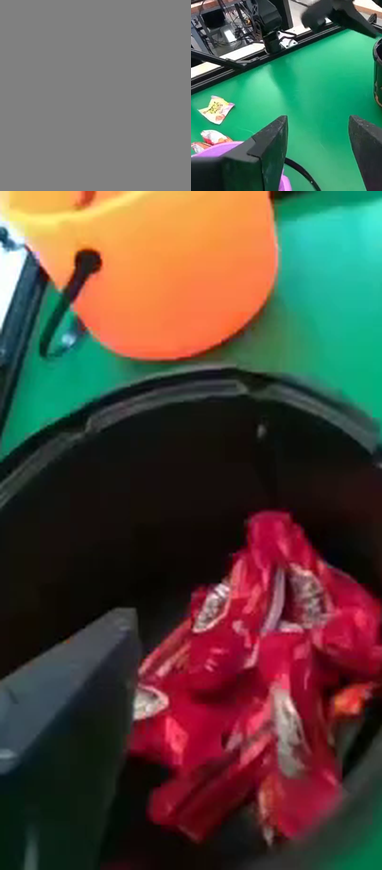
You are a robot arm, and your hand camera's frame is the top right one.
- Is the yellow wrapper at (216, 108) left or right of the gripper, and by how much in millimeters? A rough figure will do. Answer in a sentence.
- The horizontal offset in the image from the tool tip to the yellow wrapper at (216, 108) is 251 millimeters left.
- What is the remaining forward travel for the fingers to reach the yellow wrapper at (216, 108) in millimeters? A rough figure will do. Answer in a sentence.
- Along the tool axis, the yellow wrapper at (216, 108) sits beyond the tool tip by 334 millimeters.
